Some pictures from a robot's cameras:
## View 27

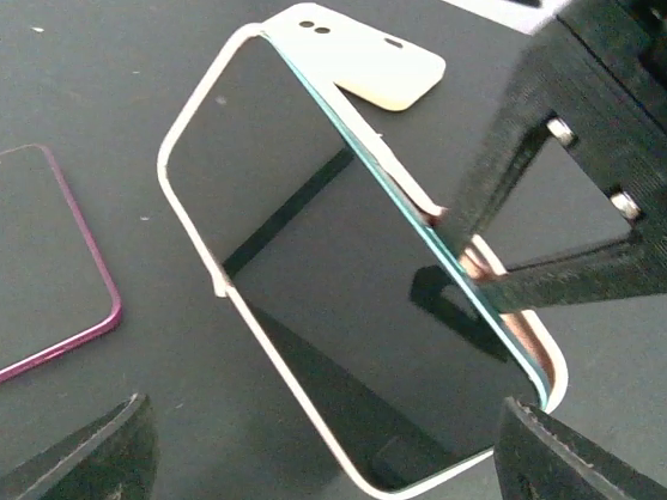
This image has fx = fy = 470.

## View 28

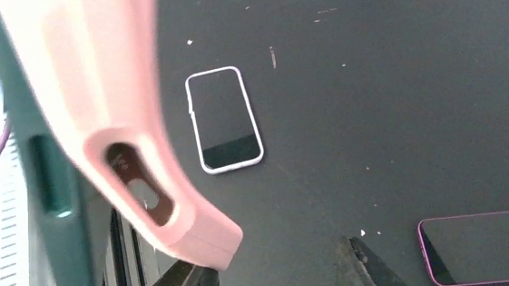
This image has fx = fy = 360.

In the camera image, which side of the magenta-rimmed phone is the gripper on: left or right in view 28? Left
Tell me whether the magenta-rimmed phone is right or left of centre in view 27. Left
